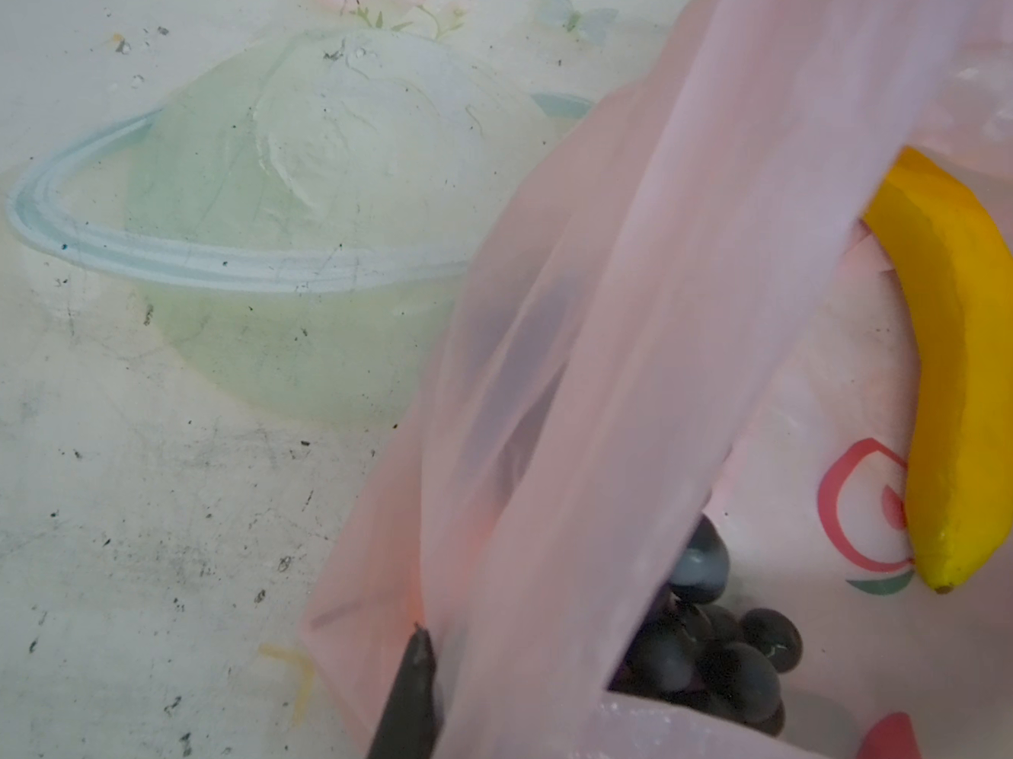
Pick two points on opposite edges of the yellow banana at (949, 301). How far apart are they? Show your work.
Real size ~ 15.2 cm
Endpoints: (930, 160), (985, 560)
Size in pixels = sqrt((985 - 930)**2 + (560 - 160)**2) = 404 px
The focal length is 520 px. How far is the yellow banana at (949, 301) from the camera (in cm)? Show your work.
Depth = focal length * real size / size in pixels = 520 * 15.2 / 404 = 19.6 cm
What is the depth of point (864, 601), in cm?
18.5
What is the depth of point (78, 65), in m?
0.239
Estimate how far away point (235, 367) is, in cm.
19.5
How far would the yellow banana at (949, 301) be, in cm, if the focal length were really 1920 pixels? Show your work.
Depth = focal length * real size / size in pixels = 1920 * 15.2 / 404 = 72.2 cm
